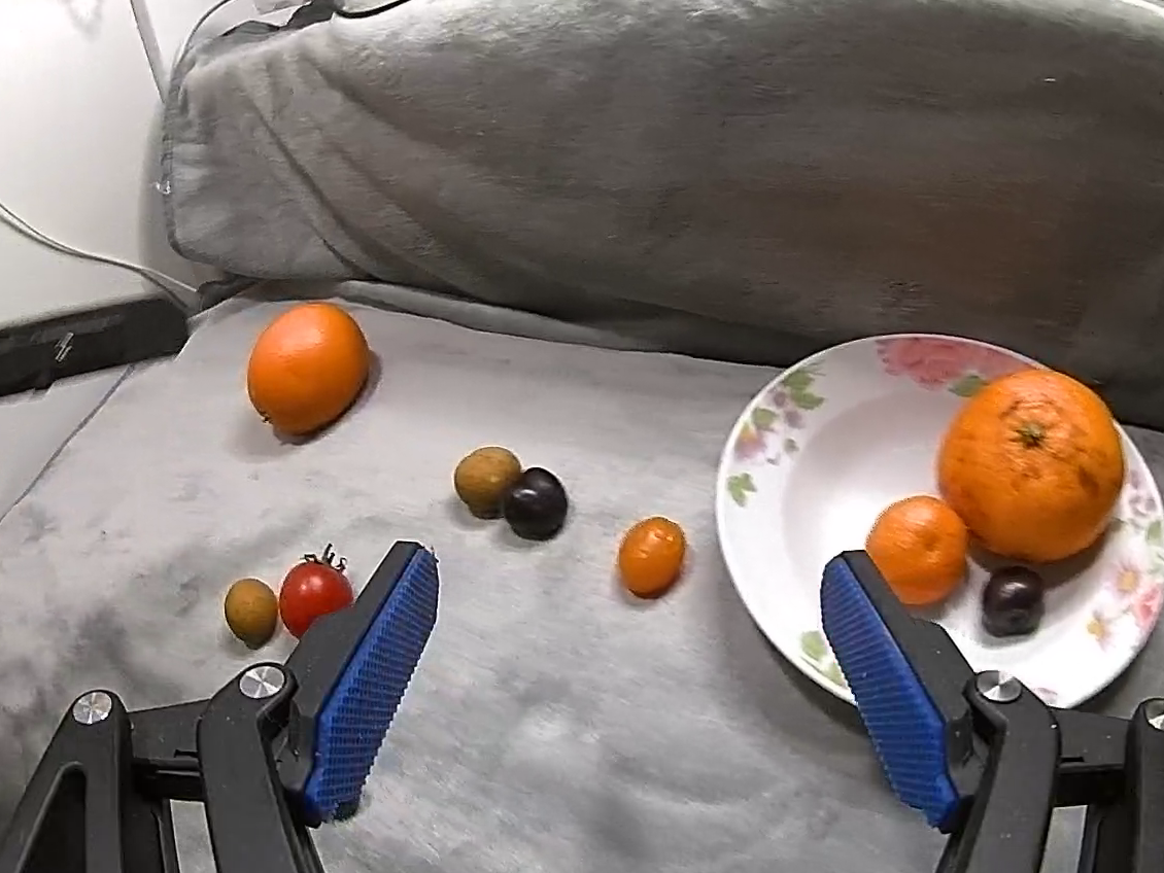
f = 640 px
Of the two, the longan and the cherry tomato, the one nearest the camera is the cherry tomato.
Of the two, the tangerine and the rolled grey cushion, the one nearest the camera is the tangerine.
Of the two, the dark grape and the kumquat, the one nearest the camera is the dark grape.
Seen from the camera, the flowered white plate lies at a depth of 23.4 cm.
A gripper closing on the kumquat needs an opening of about 2.5 cm.
